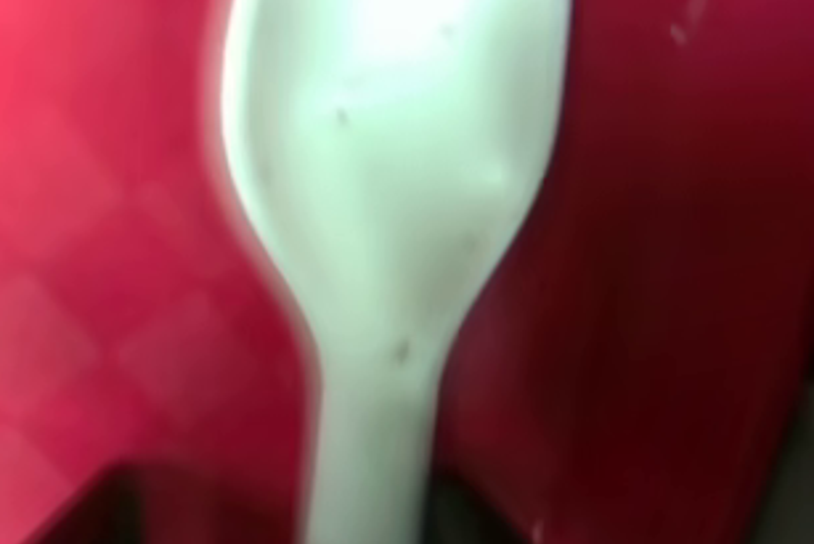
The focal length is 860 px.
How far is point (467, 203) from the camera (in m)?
0.084
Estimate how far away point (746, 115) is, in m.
0.087
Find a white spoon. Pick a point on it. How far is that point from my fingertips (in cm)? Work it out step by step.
Where the fingertips would meet: at (278, 502), depth ≈ 9.5 cm
White spoon: at (322, 110), depth ≈ 8.1 cm
Forward = object depth - fingertip depth = 8.1 - 9.5 = -1.4 cm
Right of the fingertips ≈ 0.4 cm
Down from the fingertips ≈ -4.2 cm
Distance = √(forward² + right² + down²) = √((-1.4)² + 0.4² + (-4.2)²) = 4.4 cm
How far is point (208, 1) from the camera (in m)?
0.080
